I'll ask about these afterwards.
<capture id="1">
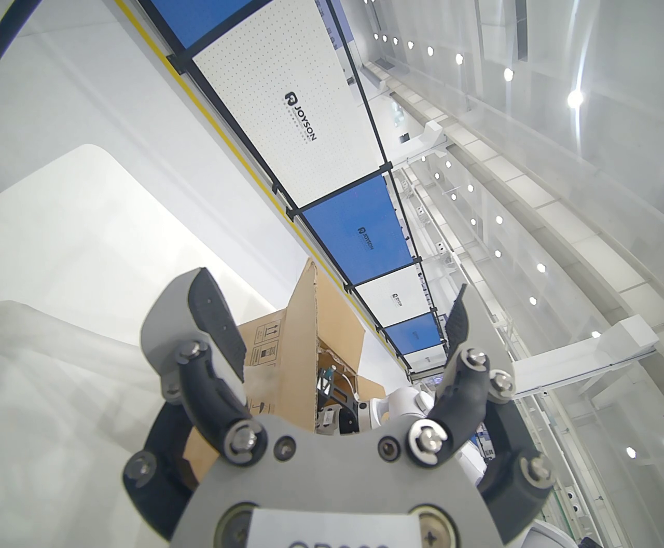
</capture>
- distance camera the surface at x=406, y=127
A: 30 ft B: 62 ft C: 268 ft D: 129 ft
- A
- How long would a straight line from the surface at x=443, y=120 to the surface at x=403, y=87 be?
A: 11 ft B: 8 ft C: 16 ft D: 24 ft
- B
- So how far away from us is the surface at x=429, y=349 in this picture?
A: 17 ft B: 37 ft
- A
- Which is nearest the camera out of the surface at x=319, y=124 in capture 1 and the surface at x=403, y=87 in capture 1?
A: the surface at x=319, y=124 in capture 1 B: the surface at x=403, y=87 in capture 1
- A
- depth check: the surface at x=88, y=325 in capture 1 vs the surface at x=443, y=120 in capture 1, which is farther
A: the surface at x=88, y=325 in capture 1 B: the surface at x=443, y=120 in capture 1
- B
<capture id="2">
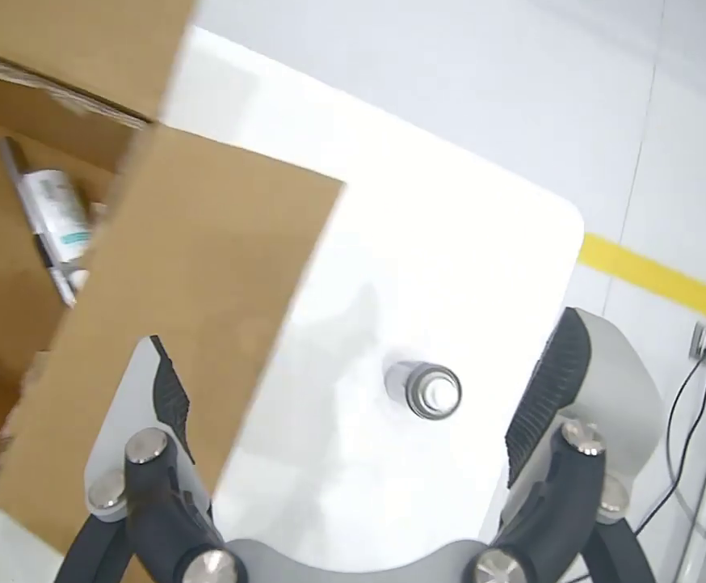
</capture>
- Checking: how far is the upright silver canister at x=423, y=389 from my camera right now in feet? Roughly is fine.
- 1 ft
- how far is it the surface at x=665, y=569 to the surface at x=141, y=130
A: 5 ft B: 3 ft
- A
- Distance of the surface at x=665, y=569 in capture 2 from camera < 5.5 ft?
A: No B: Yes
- B
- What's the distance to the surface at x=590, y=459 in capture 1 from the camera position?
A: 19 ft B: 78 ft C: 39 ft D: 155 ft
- A
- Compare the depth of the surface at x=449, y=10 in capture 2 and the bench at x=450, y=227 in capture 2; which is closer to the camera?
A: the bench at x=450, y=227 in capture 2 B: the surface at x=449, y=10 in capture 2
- A
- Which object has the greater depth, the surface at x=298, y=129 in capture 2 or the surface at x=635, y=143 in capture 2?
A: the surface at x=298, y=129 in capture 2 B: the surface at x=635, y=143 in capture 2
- B
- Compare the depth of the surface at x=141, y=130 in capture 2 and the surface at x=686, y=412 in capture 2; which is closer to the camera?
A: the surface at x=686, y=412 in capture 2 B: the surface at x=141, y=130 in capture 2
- B
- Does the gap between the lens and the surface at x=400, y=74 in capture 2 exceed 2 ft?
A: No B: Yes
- B
